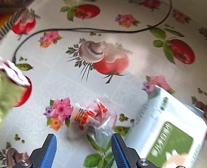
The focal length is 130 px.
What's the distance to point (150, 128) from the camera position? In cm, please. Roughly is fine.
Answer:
13 centimetres
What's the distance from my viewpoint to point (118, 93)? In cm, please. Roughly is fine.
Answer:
21 centimetres
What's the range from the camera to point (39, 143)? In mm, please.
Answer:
183 millimetres
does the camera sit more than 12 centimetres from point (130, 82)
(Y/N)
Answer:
Y
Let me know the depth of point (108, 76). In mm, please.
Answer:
228 millimetres
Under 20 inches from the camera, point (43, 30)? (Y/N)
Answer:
Y
